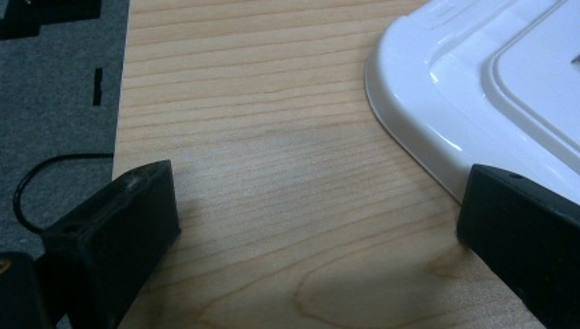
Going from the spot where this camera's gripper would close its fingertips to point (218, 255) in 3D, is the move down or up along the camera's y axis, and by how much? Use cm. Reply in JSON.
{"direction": "down", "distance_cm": 2.2}

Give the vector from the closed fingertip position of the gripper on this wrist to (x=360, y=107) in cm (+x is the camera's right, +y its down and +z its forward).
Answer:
(1.9, -3.0, 0.6)

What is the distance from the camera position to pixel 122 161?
109 mm

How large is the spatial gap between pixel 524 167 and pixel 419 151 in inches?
1.28

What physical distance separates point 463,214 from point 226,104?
92 mm

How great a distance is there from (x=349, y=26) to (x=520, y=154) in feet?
0.29

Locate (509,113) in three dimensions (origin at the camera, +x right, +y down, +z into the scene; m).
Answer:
(0.082, -0.019, 0.110)

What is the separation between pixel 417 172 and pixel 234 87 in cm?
8.0

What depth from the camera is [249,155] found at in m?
0.11

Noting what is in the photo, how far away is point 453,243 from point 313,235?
0.05m

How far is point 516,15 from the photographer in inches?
5.14

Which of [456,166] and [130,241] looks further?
[456,166]

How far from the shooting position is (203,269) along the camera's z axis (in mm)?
94

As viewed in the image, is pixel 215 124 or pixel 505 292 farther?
pixel 215 124

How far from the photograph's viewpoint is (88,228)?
0.184 feet

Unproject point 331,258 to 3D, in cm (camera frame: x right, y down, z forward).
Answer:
(1.3, 3.0, 9.6)

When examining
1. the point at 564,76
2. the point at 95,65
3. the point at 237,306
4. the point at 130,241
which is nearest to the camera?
the point at 130,241

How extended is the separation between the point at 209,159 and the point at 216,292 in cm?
4.6

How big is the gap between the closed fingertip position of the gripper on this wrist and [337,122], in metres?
0.03

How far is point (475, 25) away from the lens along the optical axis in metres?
0.12

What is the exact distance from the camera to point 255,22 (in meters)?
0.14

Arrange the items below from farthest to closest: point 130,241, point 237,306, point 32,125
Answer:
point 32,125, point 237,306, point 130,241

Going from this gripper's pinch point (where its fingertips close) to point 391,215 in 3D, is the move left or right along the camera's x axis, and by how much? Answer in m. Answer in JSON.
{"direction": "right", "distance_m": 0.025}

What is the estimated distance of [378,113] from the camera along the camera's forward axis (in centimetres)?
11.6

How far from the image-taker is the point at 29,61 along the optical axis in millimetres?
940

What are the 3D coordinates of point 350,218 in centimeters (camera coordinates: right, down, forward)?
(2.1, 1.8, 10.1)
